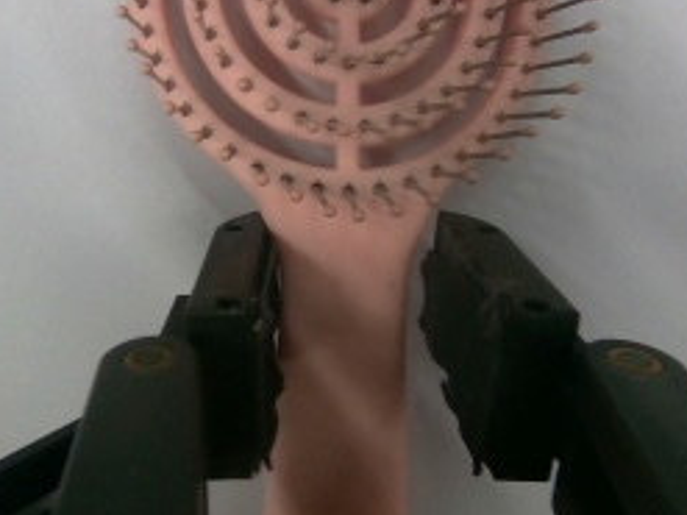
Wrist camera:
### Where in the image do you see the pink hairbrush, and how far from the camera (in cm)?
(351, 62), 8.1cm

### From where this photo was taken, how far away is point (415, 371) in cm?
~11.4cm.

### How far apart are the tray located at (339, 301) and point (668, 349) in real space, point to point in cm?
Not in this picture.

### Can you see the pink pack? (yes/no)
No.

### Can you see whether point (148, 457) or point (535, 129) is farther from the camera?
Point (535, 129).

